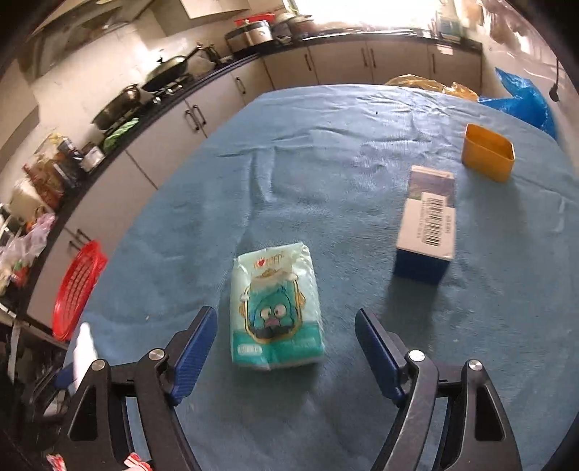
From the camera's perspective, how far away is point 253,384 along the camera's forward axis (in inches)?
4.79

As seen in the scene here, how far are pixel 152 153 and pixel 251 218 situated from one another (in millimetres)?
880

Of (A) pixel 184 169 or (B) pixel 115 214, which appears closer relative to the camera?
(A) pixel 184 169

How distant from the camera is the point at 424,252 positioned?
102mm

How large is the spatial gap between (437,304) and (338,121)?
262 mm

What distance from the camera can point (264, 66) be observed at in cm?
117.1

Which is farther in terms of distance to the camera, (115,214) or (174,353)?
(115,214)

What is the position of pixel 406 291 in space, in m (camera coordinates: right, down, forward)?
(0.079, 0.027, 0.126)

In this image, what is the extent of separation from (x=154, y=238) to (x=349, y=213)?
0.719ft

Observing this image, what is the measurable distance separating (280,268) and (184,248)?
0.407 feet

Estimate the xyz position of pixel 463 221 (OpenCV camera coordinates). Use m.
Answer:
(0.145, -0.023, 0.136)

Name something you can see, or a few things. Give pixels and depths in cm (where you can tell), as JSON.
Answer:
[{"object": "yellow tub", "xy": [489, 156]}, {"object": "red basket", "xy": [78, 290]}, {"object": "green tissue pack", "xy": [277, 308], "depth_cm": 12.0}]

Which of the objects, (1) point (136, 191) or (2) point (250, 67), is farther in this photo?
(2) point (250, 67)

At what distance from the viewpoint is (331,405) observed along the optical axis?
0.103 m

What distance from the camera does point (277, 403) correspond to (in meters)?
0.111

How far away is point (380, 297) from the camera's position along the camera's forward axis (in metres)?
0.131

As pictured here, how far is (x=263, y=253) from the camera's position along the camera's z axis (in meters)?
0.144

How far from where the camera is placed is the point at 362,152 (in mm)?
214
